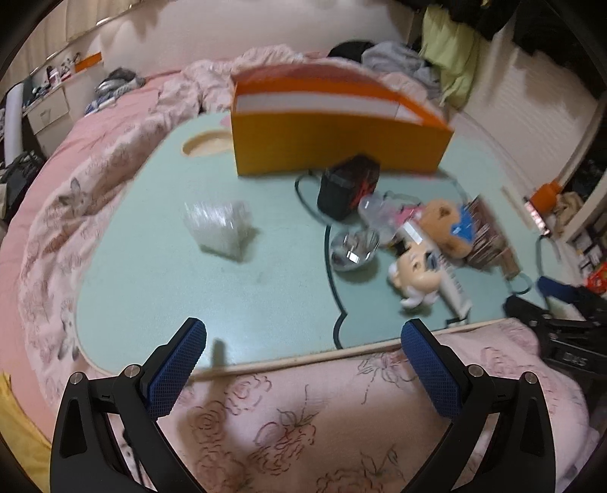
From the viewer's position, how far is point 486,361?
0.088 m

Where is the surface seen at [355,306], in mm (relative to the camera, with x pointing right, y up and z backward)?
(34, -34, -143)

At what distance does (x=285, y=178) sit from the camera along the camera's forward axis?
0.705 ft

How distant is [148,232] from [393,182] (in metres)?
0.244

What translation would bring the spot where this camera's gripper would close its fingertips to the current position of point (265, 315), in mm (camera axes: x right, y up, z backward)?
(-22, -2, -6)

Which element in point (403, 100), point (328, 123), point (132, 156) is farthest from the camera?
point (132, 156)

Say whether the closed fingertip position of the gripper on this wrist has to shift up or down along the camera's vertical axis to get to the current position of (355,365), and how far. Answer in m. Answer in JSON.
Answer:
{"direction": "down", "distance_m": 0.028}

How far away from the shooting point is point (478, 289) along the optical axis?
15.6 cm

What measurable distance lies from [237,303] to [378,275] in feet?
0.320

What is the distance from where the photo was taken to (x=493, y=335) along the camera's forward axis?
0.342 ft

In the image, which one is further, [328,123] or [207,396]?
[328,123]

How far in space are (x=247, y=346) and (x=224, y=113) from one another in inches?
13.92

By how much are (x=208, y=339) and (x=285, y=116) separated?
0.575 ft

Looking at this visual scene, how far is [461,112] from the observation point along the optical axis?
70.4 cm

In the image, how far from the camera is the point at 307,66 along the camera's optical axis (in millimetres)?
314

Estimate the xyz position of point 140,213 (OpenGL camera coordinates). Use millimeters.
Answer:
(-151, 38, -179)

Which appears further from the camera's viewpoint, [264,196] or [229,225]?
[264,196]

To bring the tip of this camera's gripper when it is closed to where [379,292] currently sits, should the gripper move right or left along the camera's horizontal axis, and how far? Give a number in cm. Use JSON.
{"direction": "right", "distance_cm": 5.3}

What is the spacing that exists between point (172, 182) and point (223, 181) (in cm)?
5.8

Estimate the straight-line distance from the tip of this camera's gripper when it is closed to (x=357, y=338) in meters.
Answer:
0.037

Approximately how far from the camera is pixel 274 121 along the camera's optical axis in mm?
171

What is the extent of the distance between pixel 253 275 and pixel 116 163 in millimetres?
331

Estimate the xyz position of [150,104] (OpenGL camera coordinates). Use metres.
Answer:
(-0.617, 0.608, -0.654)

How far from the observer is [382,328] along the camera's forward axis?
5.33 inches

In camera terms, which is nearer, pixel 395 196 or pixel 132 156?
pixel 395 196

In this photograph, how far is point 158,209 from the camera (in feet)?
0.600

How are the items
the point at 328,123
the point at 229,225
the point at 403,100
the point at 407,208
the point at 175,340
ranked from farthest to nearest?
the point at 403,100 → the point at 407,208 → the point at 328,123 → the point at 229,225 → the point at 175,340
